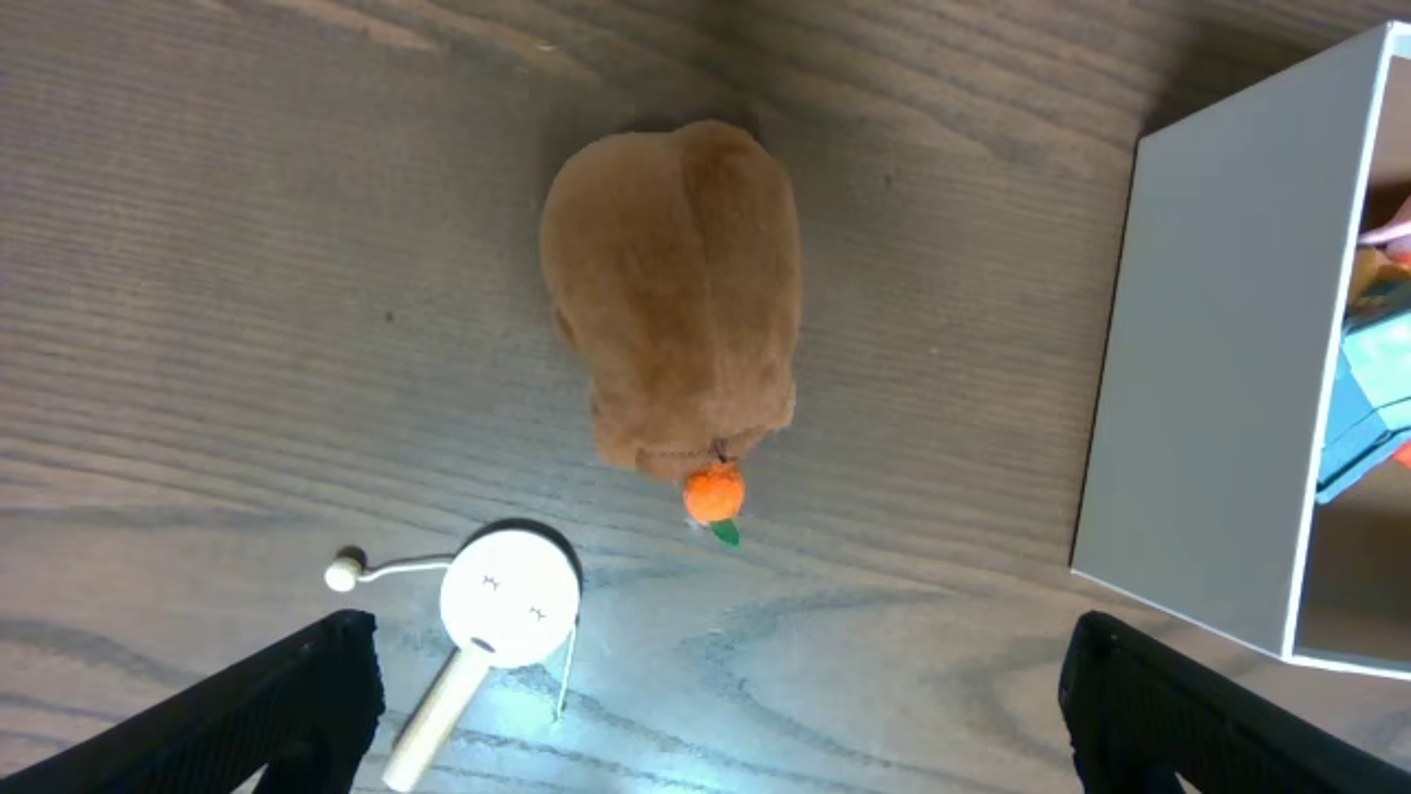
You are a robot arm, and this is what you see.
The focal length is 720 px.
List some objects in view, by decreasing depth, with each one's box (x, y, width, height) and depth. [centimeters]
1. white rattle drum: [326, 529, 254, 263], 26.7 cm
2. white box: [1074, 22, 337, 657], 23.9 cm
3. blue box: [1316, 282, 95, 221], 22.3 cm
4. brown plush toy: [540, 121, 260, 402], 19.7 cm

